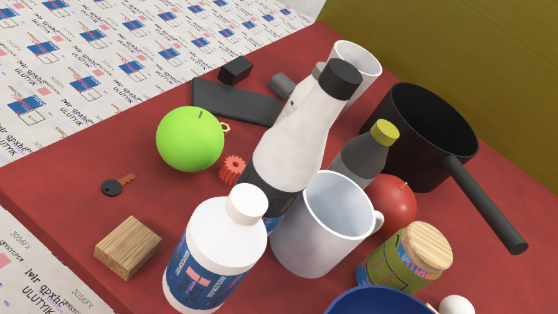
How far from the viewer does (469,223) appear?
649mm

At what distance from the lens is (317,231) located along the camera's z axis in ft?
1.279

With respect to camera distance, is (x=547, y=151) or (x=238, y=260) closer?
(x=238, y=260)

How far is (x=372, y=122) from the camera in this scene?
2.128 feet

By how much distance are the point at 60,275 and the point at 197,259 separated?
0.945m

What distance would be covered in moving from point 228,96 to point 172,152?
0.188 metres

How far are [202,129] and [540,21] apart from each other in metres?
0.690

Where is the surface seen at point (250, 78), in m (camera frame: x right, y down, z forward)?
(-0.048, -0.130, 0.656)

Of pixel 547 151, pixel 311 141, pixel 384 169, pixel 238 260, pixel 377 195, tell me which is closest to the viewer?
pixel 238 260

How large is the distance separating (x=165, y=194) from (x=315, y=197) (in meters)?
0.174

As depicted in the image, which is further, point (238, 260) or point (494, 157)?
point (494, 157)

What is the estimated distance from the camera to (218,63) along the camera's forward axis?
201.5 cm

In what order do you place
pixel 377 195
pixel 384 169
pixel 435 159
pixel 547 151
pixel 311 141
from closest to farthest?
pixel 311 141 < pixel 377 195 < pixel 435 159 < pixel 384 169 < pixel 547 151

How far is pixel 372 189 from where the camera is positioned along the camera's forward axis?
1.631 ft

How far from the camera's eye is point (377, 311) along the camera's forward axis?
412 millimetres

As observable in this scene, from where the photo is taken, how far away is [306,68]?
0.760m

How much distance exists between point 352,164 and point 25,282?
3.187 feet

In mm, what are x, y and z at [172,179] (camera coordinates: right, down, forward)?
(-122, 26, 454)

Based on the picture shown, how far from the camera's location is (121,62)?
1709 mm

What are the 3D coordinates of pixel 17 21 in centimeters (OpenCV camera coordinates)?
(-106.9, -55.3, 160.5)

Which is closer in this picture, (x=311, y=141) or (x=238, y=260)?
(x=238, y=260)

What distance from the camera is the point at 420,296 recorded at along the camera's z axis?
1.632 feet

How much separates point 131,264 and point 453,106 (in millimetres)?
779
